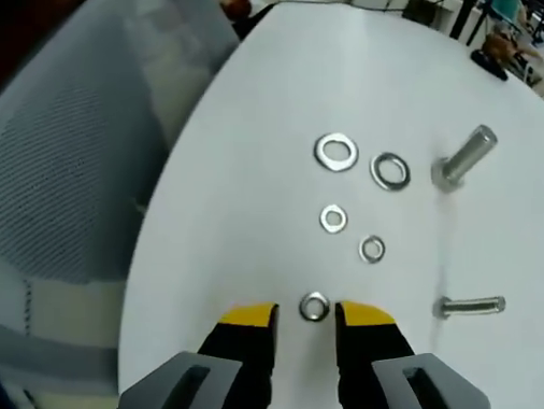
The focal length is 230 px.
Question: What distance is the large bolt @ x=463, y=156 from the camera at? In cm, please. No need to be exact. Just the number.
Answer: 12

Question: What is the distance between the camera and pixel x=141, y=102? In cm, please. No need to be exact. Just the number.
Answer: 18

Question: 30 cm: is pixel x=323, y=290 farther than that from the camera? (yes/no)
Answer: No.

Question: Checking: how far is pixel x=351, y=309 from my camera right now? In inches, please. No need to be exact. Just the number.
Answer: 3

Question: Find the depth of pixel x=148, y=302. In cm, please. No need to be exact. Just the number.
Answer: 14

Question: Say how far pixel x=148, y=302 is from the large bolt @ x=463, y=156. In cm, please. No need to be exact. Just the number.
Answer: 25

